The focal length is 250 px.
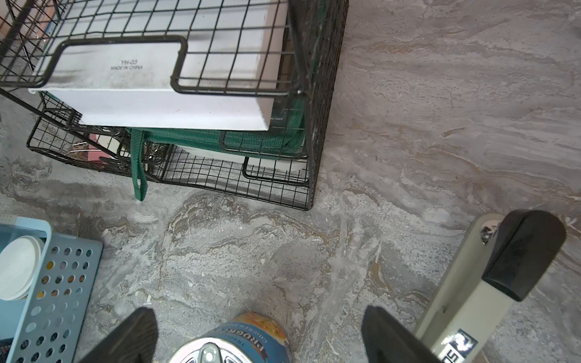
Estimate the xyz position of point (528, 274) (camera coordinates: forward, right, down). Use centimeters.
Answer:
(19.9, 16.9, 6.2)

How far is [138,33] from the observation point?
134mm

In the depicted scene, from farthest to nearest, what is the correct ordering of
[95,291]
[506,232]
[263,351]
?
[95,291]
[506,232]
[263,351]

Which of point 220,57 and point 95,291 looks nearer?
point 220,57

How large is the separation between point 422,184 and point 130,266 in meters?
0.38

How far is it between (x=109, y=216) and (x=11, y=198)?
0.23 metres

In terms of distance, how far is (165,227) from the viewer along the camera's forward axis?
0.32 m

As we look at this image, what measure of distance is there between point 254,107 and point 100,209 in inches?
13.64

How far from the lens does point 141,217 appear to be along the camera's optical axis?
0.33 m

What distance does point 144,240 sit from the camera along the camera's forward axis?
320 mm

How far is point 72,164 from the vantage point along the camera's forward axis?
36.6cm

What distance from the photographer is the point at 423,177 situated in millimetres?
289

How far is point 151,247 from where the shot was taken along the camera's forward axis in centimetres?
31.5

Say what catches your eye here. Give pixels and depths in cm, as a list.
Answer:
- stapler (477,305): 20.9 cm

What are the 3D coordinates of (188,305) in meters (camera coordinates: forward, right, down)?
(0.286, -0.124, 0.140)

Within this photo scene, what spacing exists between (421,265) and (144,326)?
259mm

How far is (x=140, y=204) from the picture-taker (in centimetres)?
33.8

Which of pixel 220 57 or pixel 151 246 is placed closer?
pixel 220 57
